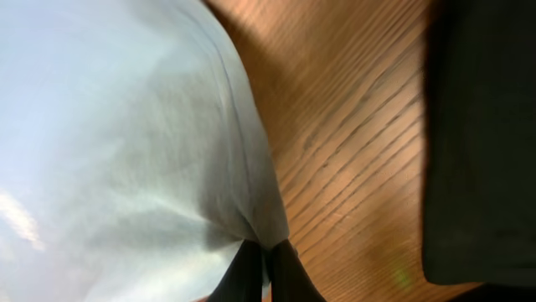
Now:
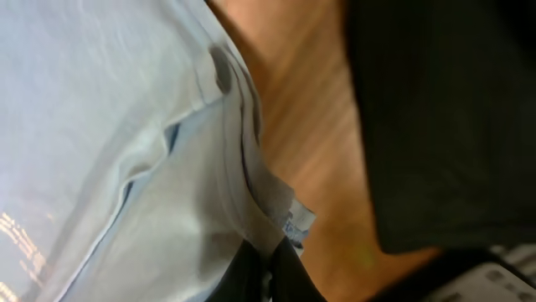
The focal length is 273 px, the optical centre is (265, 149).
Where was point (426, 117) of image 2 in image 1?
[507, 157]
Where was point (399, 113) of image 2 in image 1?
[477, 151]
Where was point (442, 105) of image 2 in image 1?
[529, 146]
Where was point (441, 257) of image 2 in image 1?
[492, 292]
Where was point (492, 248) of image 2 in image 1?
out of view
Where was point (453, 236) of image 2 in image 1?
[510, 273]
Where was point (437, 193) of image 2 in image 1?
[500, 230]
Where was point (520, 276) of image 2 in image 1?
out of view
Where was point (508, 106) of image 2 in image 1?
out of view
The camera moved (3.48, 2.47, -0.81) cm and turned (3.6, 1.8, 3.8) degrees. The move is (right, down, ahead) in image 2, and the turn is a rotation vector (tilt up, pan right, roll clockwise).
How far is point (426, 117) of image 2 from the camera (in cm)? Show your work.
Same point in image 1: (507, 157)
Lens distortion: small
With the camera's turn undone = (507, 157) rotated by (-3.6, -1.8, -3.8) degrees = (493, 158)
Parallax in x = 493 - 426 = 67 px
Pixels from centre = 493 - 265 = 228 px
Depth = (focal length · move right - pixels from centre · move ahead) / parallax = (273 · 3.48 - 228 · (-0.81)) / 67 = (950.04 - (-184.68)) / 67 = 1134.72 / 67 = 16.9 cm
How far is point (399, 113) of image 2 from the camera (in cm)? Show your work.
Same point in image 1: (477, 151)
Lens distortion: small
With the camera's turn undone = (477, 151) rotated by (-3.6, -1.8, -3.8) degrees = (464, 154)
Parallax in x = 464 - 399 = 65 px
Pixels from centre = 464 - 265 = 199 px
Depth = (focal length · move right - pixels from centre · move ahead) / parallax = (273 · 3.48 - 199 · (-0.81)) / 65 = (950.04 - (-161.19)) / 65 = 1111.23 / 65 = 17.1 cm
